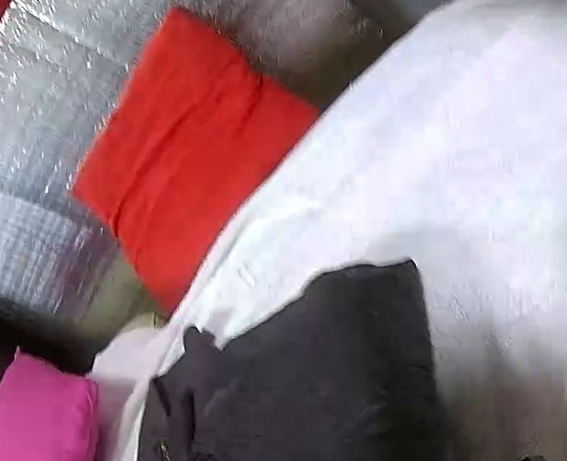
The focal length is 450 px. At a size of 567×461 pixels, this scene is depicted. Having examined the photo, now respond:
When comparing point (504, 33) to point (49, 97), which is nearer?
point (504, 33)

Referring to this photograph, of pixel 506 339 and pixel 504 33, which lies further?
pixel 504 33

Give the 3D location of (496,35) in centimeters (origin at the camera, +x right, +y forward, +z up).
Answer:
(15.7, 30.4, 16.5)

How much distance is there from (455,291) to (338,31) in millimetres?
683

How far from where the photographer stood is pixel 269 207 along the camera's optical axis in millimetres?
480

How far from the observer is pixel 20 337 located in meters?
0.984

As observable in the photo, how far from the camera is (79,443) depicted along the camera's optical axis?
1.454 feet

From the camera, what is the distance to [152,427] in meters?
0.391

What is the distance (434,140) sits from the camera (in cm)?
28.4

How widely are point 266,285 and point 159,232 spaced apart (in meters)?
0.371

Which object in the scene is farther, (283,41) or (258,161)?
(283,41)

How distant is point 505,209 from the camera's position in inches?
7.66

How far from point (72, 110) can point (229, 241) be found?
50.8cm

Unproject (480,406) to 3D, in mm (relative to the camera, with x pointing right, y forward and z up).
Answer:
(74, 147, -65)

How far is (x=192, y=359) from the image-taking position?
0.378 meters

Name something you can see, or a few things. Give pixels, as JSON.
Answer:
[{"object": "jacket sleeve", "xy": [326, 442]}]

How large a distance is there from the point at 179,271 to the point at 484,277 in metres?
0.539

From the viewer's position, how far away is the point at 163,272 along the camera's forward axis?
2.257 feet
